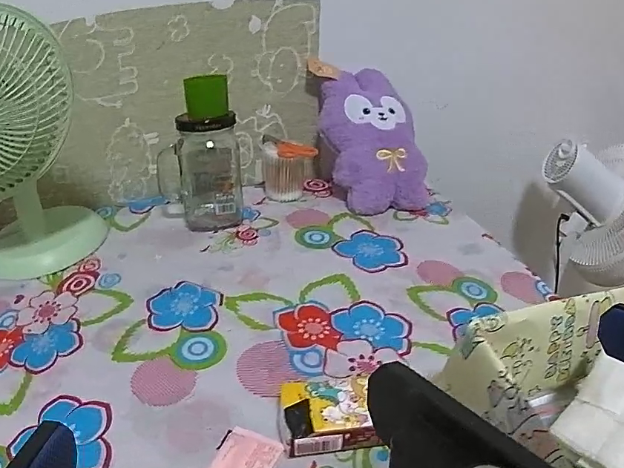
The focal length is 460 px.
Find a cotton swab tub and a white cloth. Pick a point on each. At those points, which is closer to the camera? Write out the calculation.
Cotton swab tub: pixel (285, 173), depth ≈ 60.1 cm
White cloth: pixel (615, 425), depth ≈ 20.1 cm
Compare the depths: 20.1 < 60.1
Closer to the camera: white cloth
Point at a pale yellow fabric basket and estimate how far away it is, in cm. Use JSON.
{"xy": [496, 366], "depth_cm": 20.9}
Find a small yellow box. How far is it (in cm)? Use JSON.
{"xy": [326, 417], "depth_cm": 28.4}
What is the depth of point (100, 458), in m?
0.291
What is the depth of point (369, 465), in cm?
27.9
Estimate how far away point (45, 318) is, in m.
0.428
